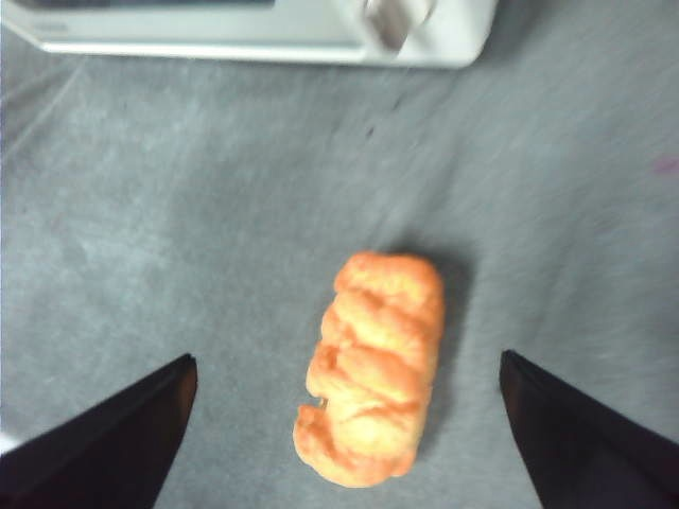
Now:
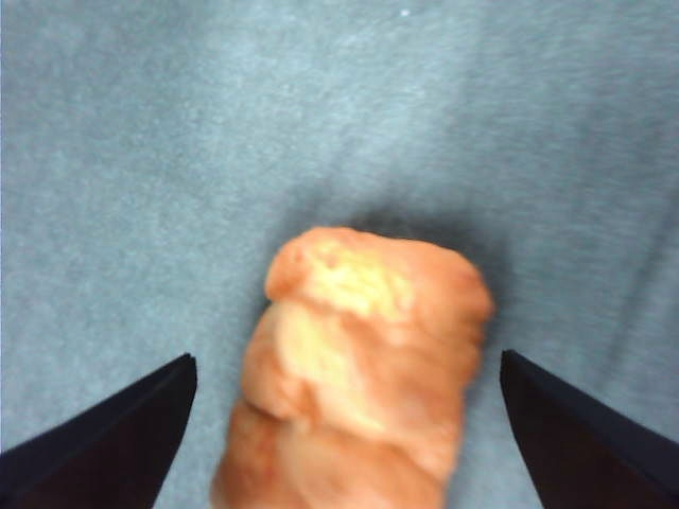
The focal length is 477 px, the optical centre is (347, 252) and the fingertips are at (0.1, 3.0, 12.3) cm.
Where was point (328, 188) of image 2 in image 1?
[373, 238]
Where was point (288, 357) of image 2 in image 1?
[339, 312]
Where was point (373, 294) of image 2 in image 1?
[380, 282]
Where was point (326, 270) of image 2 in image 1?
[359, 273]
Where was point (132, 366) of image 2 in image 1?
[274, 339]
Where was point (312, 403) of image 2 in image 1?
[351, 333]
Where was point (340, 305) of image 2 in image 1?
[365, 288]
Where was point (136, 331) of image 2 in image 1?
[276, 321]
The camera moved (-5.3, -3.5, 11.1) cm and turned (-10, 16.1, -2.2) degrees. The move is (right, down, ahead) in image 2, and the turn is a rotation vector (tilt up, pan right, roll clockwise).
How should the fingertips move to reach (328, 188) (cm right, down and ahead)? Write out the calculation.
Same point in image 1: (373, 238)
Lens distortion: small
Without the rotation = (373, 238) rotated by (10, -16.1, 2.2) degrees = (238, 150)
Parallax in x = 238 - 328 = -90 px
Pixels from centre = 238 - 347 = -109 px
Depth = (focal length · move right - pixels from centre · move ahead) / parallax = (477 · (-5.3) - (-109) · 11.1) / (-90) = (-2528.1 - (-1209.9)) / (-90) = -1318.2 / (-90) = 14.6 cm
Right of the camera = (x - centre x) · depth / focal length = (328 - 347) · 14.6 / 477 = -0.6 cm
Down from the camera = (y - centre y) · depth / focal length = (188 - 252) · 14.6 / 477 = -2.0 cm
From the fingertips = (right, down, depth) - fingertips = (-0.6, -2.0, 14.6) - (0.1, 3.0, 12.3) = (-0.7, -5.0, 2.3) cm
Between the fingers? no
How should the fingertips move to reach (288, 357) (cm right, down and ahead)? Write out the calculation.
Same point in image 1: (339, 312)
Lens distortion: small
Without the rotation = (339, 312) rotated by (10, -16.1, 2.2) degrees = (200, 226)
Parallax in y = 226 - 357 = -131 px
Pixels from centre = 226 - 252 = -26 px
Depth = (focal length · move down - pixels from centre · move ahead) / parallax = (477 · (-3.5) - (-26) · 11.1) / (-131) = (-1669.5 - (-288.6)) / (-131) = -1380.9 / (-131) = 10.5 cm
Right of the camera = (x - centre x) · depth / focal length = (288 - 347) · 10.5 / 477 = -1.3 cm
Down from the camera = (y - centre y) · depth / focal length = (357 - 252) · 10.5 / 477 = 2.3 cm
From the fingertips = (right, down, depth) - fingertips = (-1.3, 2.3, 10.5) - (0.1, 3.0, 12.3) = (-1.4, -0.7, -1.8) cm
Between the fingers? maybe
